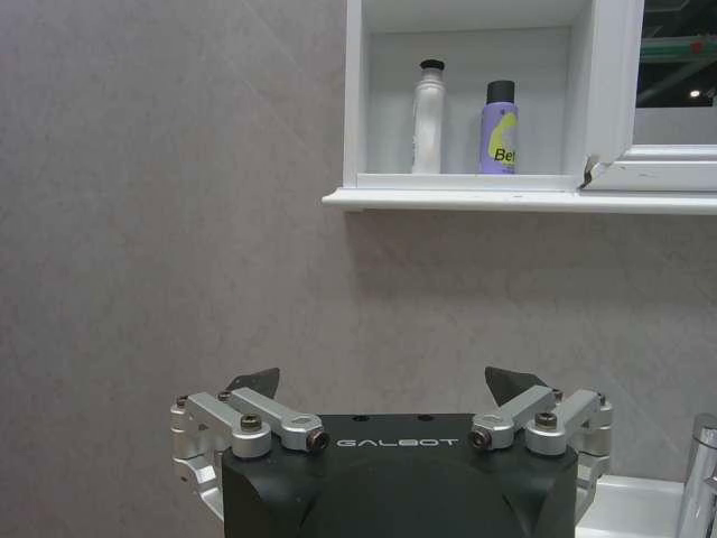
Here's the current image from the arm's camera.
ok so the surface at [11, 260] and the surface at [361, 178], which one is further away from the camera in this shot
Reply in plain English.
the surface at [11, 260]
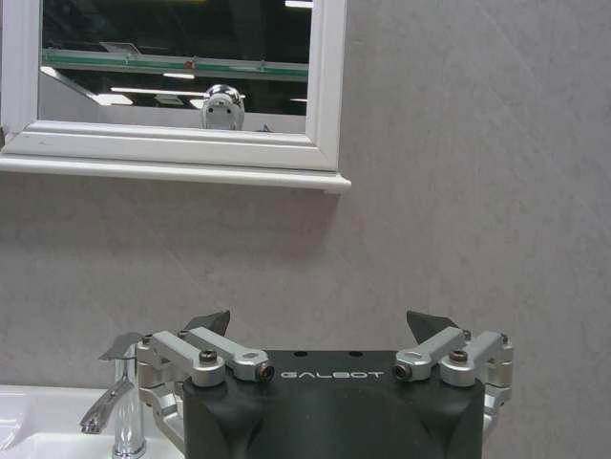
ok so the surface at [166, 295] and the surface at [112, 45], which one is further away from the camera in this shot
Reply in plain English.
the surface at [166, 295]
